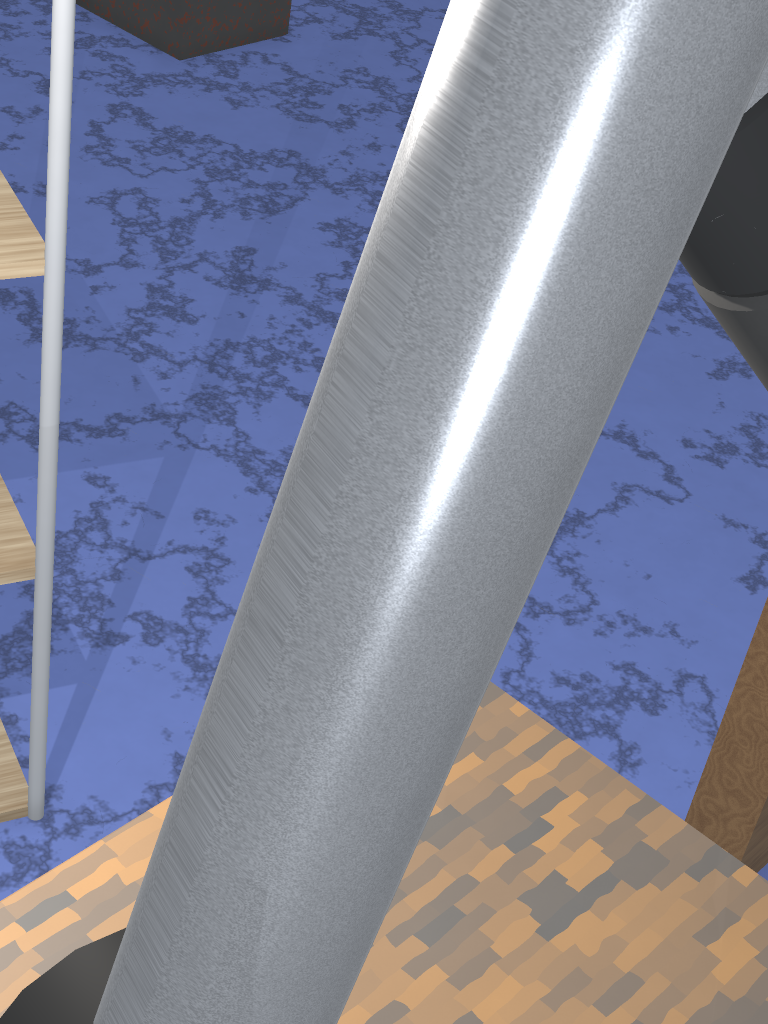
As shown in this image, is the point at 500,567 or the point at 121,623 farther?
the point at 121,623

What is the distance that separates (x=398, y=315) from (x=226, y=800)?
0.411ft

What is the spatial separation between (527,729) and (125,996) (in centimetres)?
50.1

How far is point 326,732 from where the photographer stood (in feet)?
1.198

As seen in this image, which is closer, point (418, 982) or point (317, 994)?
point (317, 994)

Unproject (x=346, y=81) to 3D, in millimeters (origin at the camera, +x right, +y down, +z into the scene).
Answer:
(-75, -861, 3340)

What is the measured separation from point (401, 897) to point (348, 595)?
1.567 feet

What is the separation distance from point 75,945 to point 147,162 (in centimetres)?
233.2

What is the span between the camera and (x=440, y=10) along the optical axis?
374.5 centimetres

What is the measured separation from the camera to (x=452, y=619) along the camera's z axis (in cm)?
35.2

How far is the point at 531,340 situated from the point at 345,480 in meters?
0.051

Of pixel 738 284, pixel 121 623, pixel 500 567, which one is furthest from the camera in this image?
pixel 121 623

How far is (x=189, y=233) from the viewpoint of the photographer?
2734mm

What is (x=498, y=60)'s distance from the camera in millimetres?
302

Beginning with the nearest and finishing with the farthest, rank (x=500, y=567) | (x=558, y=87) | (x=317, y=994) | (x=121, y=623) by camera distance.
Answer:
(x=558, y=87)
(x=500, y=567)
(x=317, y=994)
(x=121, y=623)

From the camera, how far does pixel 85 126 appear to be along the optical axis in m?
2.998

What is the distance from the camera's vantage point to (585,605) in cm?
210.5

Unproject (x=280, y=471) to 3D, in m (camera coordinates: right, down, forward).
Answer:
(-0.139, -0.054, 2.239)

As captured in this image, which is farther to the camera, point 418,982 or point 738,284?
point 418,982

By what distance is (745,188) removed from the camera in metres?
0.433

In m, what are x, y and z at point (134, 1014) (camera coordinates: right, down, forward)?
(-0.063, 0.127, 0.421)

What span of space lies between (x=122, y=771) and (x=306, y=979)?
139.3 cm

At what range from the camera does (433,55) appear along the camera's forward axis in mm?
325
